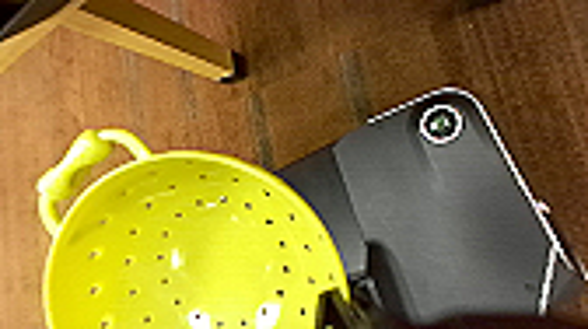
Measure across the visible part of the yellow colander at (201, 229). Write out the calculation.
Physical size ≈ 13.2 cm
Endpoints: (50, 229), (323, 229)
Apparent size = 323 - 50 = 273 px
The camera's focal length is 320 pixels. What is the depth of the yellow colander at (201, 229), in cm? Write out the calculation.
Distance from the camera = focal length × physical size / apparent size = 320 × 13.2 / 273 = 15.5 cm
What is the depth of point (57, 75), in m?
1.68
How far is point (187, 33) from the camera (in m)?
0.80
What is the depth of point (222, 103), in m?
1.04
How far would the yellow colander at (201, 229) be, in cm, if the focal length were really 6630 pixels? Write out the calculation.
Distance from the camera = focal length × physical size / apparent size = 6630 × 13.2 / 273 = 320.6 cm
